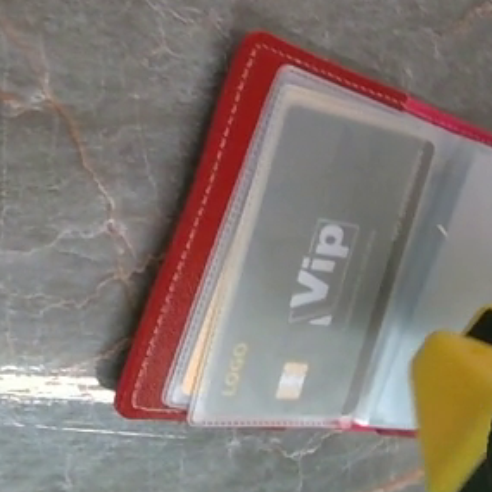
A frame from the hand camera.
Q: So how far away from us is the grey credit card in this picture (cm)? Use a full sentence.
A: The image puts the grey credit card at a depth of 18.6 centimeters.
